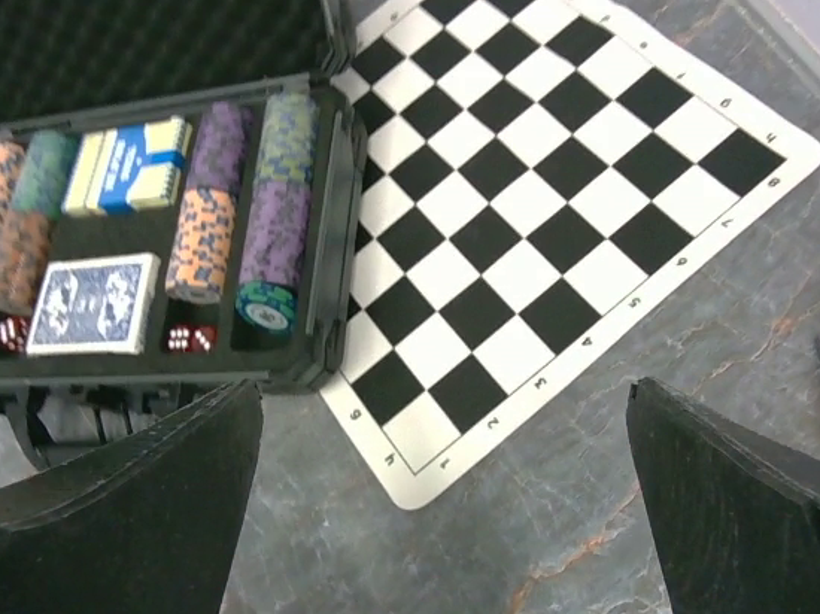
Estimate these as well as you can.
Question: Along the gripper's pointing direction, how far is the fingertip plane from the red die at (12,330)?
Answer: Roughly 7.8 inches.

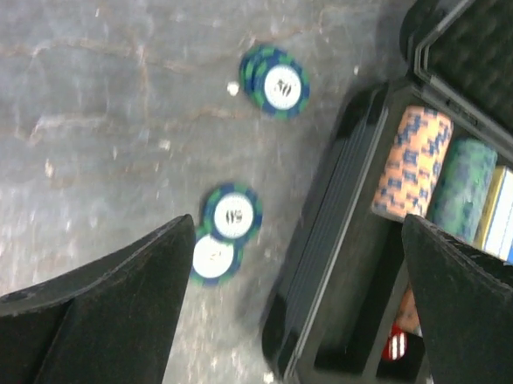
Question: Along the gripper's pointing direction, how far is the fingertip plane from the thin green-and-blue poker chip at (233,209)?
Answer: Roughly 2.2 inches.

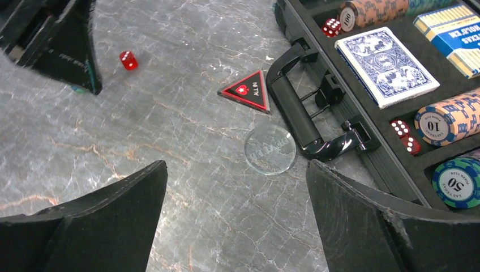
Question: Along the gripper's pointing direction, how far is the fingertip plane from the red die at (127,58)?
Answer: Roughly 7.7 inches.

